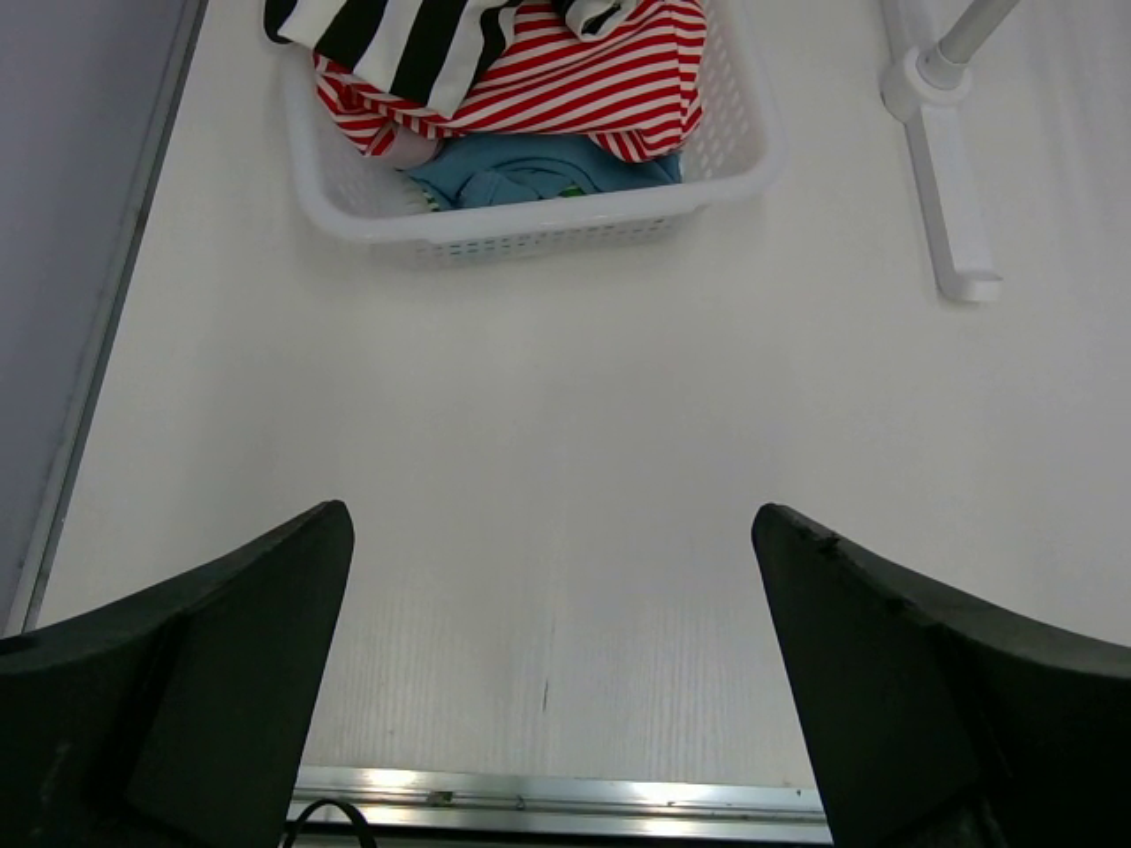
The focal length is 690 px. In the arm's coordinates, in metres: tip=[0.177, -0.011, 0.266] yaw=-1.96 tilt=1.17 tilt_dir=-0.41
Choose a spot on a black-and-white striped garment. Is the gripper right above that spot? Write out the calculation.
Black-and-white striped garment: pixel (421, 52)
Where the gripper would land: (530, 599)
Error right in the image ≈ -0.066 m
Error up in the image ≈ 0.252 m
Image right, in the arm's axes = (cos(yaw), sin(yaw)) = (cos(-1.96), sin(-1.96)) = (-0.379, -0.925)
Image up, in the arm's axes = (-sin(yaw), cos(yaw)) = (0.925, -0.379)
Move = error right × image right + error up × image up = -0.066 × (-0.379, -0.925) + 0.252 × (0.925, -0.379) = (0.258, -0.034) m
Target = tip + move = (0.177, -0.011) + (0.258, -0.034) = (0.435, -0.045) m
Length of the move = √(0.258² + (-0.034)²) = 0.260 m
Lined up (within 0.02 m)? 0.260 ≥ 0.02, so no
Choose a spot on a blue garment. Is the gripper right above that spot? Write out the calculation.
Blue garment: pixel (488, 168)
Where the gripper would land: (530, 599)
Error right in the image ≈ -0.034 m
Error up in the image ≈ 0.247 m
Image right, in the arm's axes = (cos(yaw), sin(yaw)) = (cos(-1.96), sin(-1.96)) = (-0.379, -0.925)
Image up, in the arm's axes = (-sin(yaw), cos(yaw)) = (0.925, -0.379)
Move = error right × image right + error up × image up = -0.034 × (-0.379, -0.925) + 0.247 × (0.925, -0.379) = (0.241, -0.062) m
Target = tip + move = (0.177, -0.011) + (0.241, -0.062) = (0.418, -0.073) m
Length of the move = √(0.241² + (-0.062)²) = 0.249 m
Lined up (within 0.02 m)? 0.249 ≥ 0.02, so no
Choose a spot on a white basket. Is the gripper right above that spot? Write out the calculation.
White basket: pixel (356, 198)
Where the gripper would land: (530, 599)
Error right in the image ≈ -0.110 m
Error up in the image ≈ 0.222 m
Image right, in the arm's axes = (cos(yaw), sin(yaw)) = (cos(-1.96), sin(-1.96)) = (-0.379, -0.925)
Image up, in the arm's axes = (-sin(yaw), cos(yaw)) = (0.925, -0.379)
Move = error right × image right + error up × image up = -0.110 × (-0.379, -0.925) + 0.222 × (0.925, -0.379) = (0.247, 0.018) m
Target = tip + move = (0.177, -0.011) + (0.247, 0.018) = (0.424, 0.007) m
Length of the move = √(0.247² + 0.018²) = 0.248 m
Lined up (within 0.02 m)? 0.248 ≥ 0.02, so no
